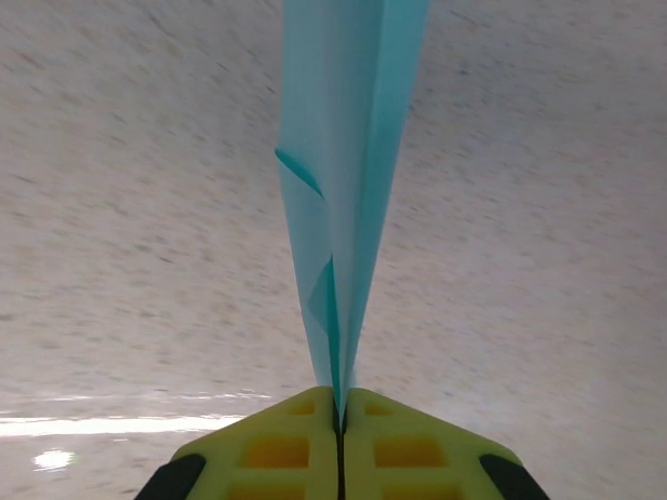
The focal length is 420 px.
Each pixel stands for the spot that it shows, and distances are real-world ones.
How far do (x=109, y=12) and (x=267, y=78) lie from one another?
79 millimetres

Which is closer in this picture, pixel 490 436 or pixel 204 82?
pixel 204 82

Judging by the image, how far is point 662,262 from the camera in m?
0.33

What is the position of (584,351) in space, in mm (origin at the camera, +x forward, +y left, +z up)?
(309, -185, -75)

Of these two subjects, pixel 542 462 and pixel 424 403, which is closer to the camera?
pixel 424 403

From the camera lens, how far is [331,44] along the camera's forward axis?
0.23 m

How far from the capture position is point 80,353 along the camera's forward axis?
21.1cm

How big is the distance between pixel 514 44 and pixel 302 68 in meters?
0.14

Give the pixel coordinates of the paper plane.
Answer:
[349,152]

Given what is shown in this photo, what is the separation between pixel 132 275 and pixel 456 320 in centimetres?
19.5

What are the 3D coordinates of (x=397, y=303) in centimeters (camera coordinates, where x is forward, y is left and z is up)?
(26.0, -3.9, -3.3)

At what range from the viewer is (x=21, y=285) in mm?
201

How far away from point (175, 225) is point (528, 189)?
0.22 meters

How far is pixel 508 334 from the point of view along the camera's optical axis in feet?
0.94

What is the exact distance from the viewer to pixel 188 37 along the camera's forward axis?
21.4 centimetres

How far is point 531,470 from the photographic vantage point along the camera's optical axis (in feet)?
0.99

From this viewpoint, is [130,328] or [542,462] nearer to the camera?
[130,328]

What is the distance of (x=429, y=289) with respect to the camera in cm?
26.6
